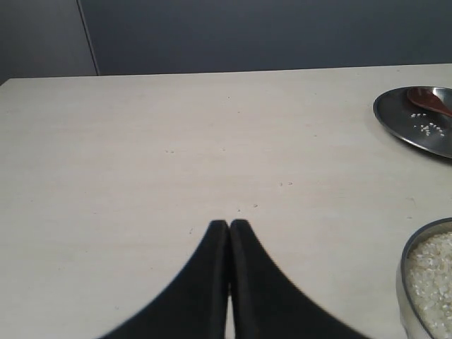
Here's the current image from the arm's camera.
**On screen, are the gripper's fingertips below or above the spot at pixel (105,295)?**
Above.

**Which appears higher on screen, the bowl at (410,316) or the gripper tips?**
The gripper tips.

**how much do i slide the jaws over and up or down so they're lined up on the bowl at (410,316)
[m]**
Right 0.107 m / down 0.090 m.

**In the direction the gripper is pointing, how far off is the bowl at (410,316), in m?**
Around 0.059 m.

